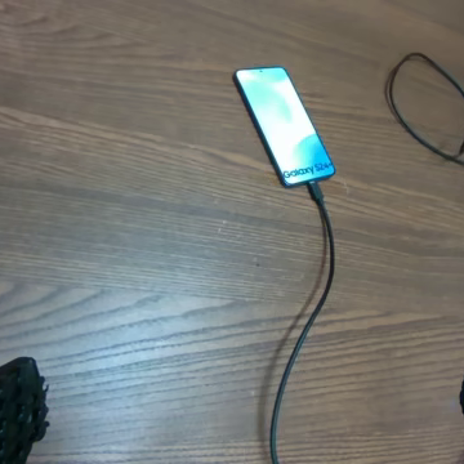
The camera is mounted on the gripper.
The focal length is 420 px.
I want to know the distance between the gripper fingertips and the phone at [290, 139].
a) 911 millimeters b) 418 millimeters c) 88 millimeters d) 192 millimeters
b) 418 millimeters
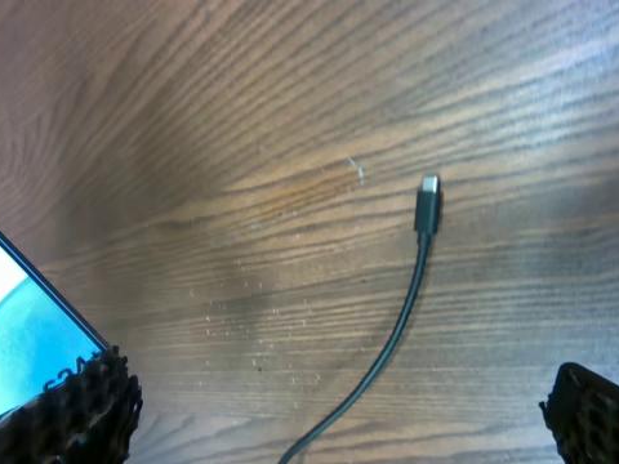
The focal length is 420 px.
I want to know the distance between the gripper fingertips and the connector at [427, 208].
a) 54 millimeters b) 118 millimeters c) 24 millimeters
b) 118 millimeters
